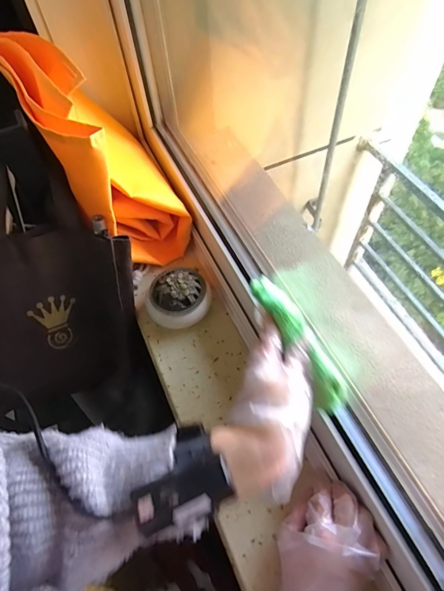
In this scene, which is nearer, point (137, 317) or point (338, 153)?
point (137, 317)

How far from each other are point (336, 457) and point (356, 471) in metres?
0.022

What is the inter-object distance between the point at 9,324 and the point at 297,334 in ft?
1.312

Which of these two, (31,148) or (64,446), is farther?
(31,148)

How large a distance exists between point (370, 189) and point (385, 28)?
54.3 centimetres

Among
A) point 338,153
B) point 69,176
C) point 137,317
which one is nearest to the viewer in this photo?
point 69,176

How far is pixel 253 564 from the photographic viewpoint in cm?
39.4

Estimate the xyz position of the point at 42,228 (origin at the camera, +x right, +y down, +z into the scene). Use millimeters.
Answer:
(-237, -88, 500)

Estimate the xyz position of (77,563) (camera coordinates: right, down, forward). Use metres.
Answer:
(-0.100, 0.185, 0.262)

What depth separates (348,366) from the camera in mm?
554

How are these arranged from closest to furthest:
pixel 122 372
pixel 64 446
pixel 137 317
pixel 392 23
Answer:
pixel 64 446
pixel 137 317
pixel 122 372
pixel 392 23

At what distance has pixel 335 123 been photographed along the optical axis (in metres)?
1.140

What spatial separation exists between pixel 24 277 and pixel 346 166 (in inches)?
51.50

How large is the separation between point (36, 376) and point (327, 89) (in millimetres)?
1098

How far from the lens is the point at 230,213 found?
66.7 centimetres

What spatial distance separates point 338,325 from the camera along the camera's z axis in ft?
1.936

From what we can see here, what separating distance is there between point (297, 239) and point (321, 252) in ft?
0.154

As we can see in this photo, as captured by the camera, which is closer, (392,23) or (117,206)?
(117,206)

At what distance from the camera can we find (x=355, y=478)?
380 millimetres

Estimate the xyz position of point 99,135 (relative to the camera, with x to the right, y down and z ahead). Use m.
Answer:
(-0.135, -0.176, 0.417)

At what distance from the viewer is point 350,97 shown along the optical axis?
125.8cm

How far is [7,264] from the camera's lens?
483mm

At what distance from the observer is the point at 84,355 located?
599 millimetres
